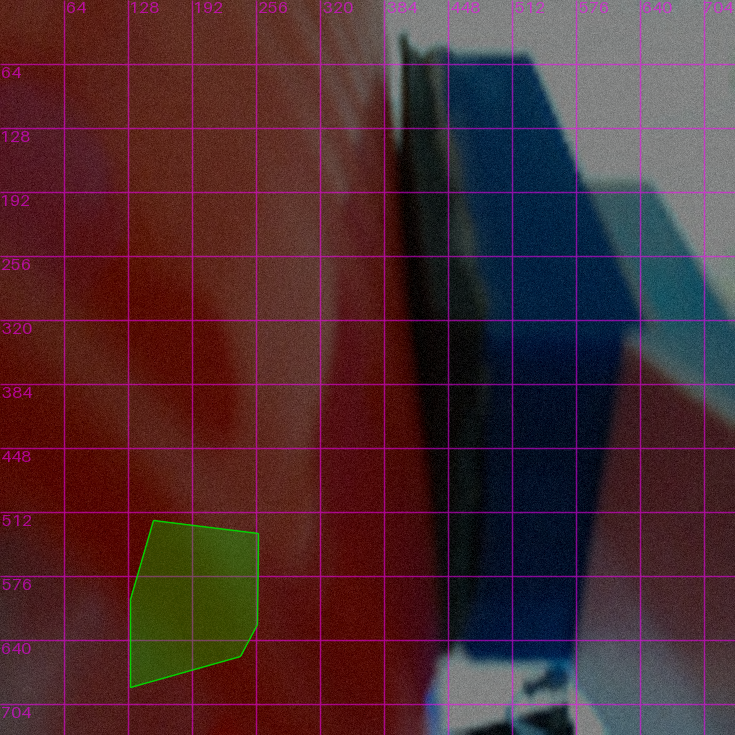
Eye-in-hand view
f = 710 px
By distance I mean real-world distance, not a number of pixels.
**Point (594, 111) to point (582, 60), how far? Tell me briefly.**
2.3 centimeters or so.

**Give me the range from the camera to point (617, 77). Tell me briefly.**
It's roughly 36.7 centimeters from the lens.

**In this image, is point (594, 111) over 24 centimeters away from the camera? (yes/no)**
Yes

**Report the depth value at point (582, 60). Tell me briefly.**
Roughly 36.1 centimeters.

